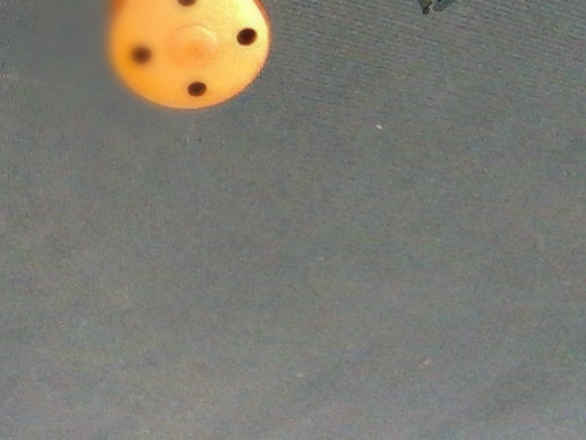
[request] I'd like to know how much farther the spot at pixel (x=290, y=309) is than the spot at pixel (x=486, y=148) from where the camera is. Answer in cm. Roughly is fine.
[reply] ~9 centimeters.
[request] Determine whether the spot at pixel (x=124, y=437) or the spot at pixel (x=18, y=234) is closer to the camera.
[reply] The spot at pixel (x=18, y=234).
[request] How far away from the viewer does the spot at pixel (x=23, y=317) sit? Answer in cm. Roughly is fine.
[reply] ~40 centimeters.
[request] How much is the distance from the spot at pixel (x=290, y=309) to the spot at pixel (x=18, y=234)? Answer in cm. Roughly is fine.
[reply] ~18 centimeters.
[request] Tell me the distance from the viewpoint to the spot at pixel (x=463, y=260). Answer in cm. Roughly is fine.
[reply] ~43 centimeters.
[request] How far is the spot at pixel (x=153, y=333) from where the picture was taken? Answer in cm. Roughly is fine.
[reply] ~44 centimeters.
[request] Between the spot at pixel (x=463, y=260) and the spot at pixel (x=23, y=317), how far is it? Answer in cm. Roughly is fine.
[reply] ~28 centimeters.
